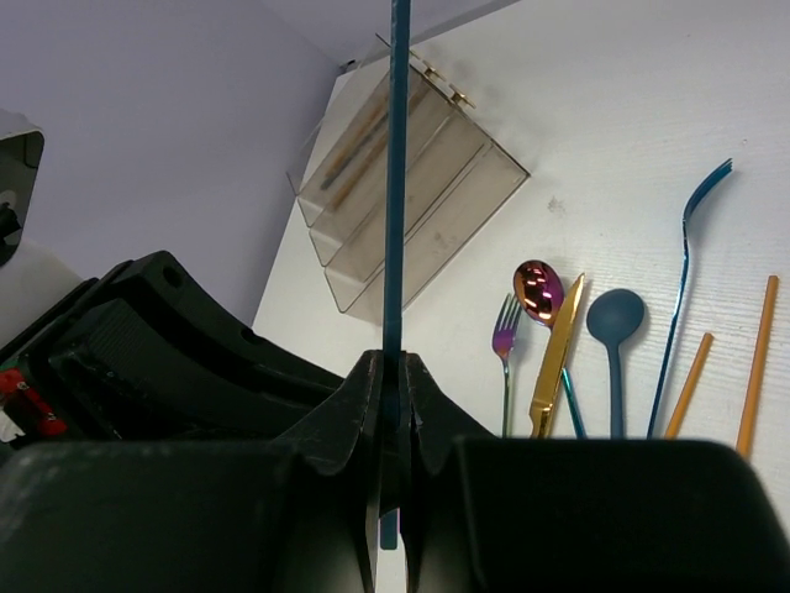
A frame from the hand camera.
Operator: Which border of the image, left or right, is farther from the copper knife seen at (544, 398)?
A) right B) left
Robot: B
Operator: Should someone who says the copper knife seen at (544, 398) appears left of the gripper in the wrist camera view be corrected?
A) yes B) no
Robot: A
